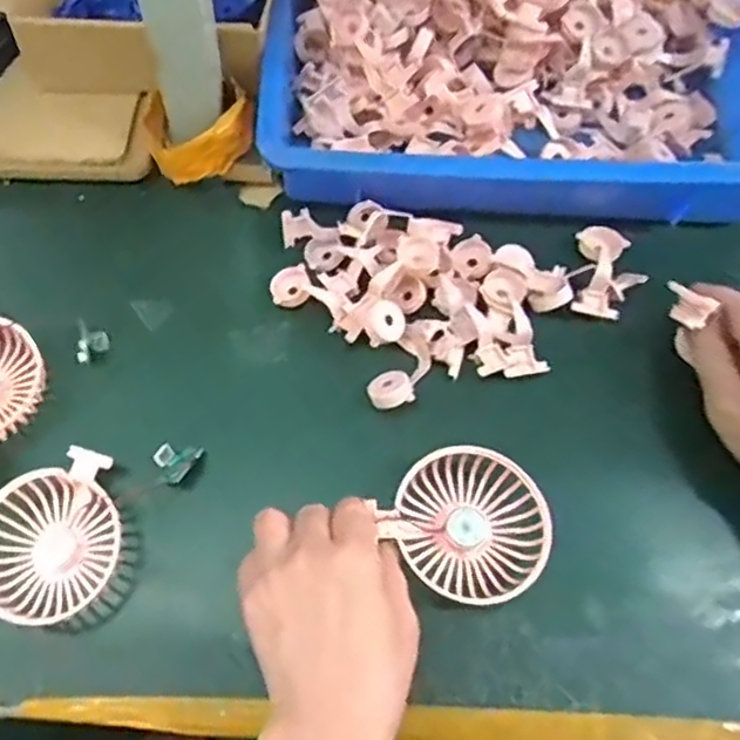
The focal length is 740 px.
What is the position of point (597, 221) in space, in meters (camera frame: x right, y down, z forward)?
(0.167, -0.113, 0.572)

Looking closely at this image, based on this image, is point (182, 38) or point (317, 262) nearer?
point (182, 38)

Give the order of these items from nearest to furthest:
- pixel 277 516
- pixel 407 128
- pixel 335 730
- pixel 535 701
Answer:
pixel 335 730, pixel 277 516, pixel 535 701, pixel 407 128

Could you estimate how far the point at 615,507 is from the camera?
0.50 m

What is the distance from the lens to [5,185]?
54.9cm

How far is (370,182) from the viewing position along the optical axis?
0.53 metres

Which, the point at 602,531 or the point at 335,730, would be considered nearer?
the point at 335,730

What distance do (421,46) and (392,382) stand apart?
0.833 ft

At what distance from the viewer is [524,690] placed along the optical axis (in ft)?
1.49

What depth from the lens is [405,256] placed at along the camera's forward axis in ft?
1.70

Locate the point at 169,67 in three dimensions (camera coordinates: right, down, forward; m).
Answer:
(-0.138, -0.209, 0.480)

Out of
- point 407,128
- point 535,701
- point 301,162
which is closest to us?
point 535,701

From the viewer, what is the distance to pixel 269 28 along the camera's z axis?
530 millimetres

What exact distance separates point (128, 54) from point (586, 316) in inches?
15.30

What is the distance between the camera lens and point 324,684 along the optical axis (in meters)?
0.36

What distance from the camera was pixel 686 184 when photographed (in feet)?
1.68

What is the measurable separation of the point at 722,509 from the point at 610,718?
14.2 centimetres

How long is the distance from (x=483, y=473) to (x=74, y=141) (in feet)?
1.29

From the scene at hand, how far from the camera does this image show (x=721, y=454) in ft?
1.60

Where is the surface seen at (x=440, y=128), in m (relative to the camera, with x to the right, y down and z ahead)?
(0.052, -0.184, 0.558)

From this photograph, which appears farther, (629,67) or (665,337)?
(629,67)

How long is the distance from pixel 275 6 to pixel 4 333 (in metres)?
0.32

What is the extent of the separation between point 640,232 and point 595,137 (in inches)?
3.17
